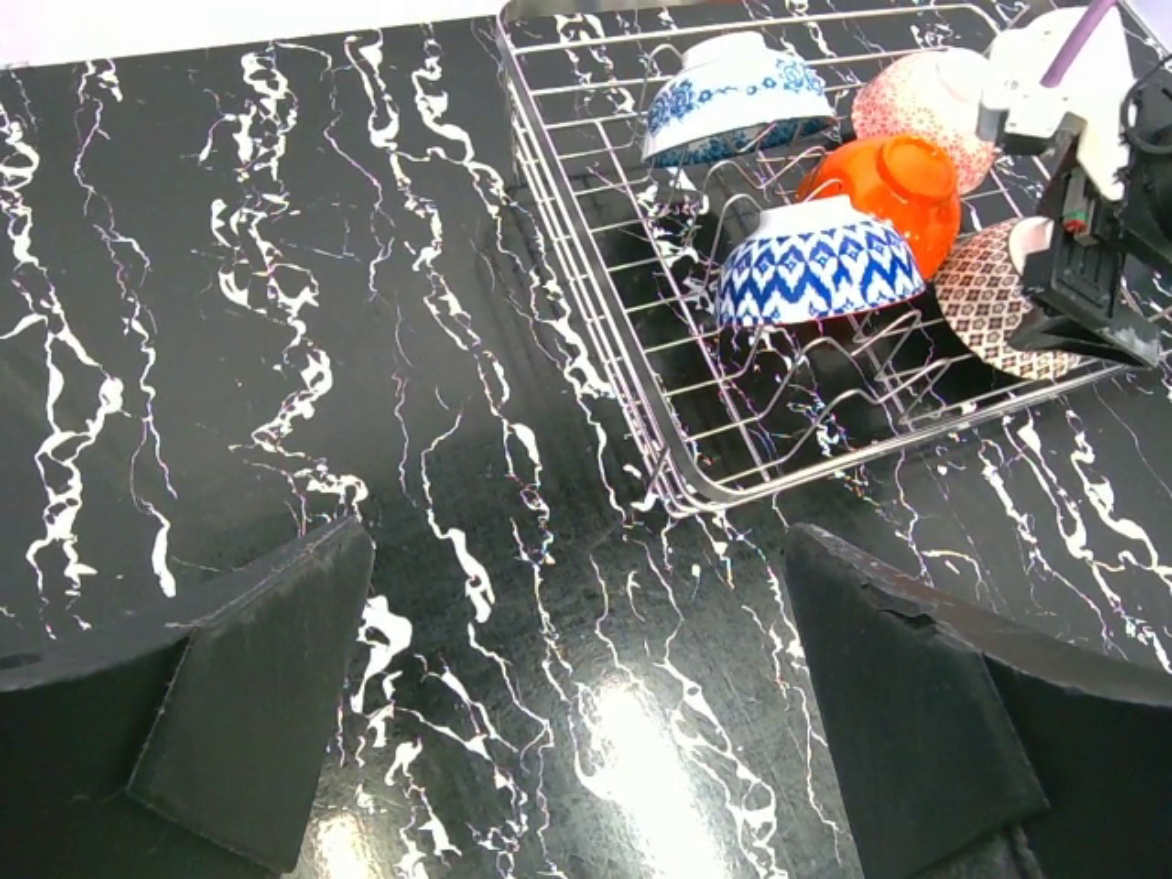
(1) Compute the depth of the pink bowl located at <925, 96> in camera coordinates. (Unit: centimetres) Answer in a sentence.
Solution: Seen from the camera, the pink bowl located at <925, 96> lies at a depth of 50.1 centimetres.
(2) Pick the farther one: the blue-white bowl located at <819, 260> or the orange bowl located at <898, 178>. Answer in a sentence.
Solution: Out of the blue-white bowl located at <819, 260> and the orange bowl located at <898, 178>, the one further from the camera is the orange bowl.
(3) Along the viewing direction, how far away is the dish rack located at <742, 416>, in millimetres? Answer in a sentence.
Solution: Seen from the camera, the dish rack located at <742, 416> lies at a depth of 452 millimetres.
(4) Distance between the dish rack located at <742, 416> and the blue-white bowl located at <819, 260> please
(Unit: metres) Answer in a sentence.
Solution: Between the dish rack located at <742, 416> and the blue-white bowl located at <819, 260>, the distance is 0.121 metres.
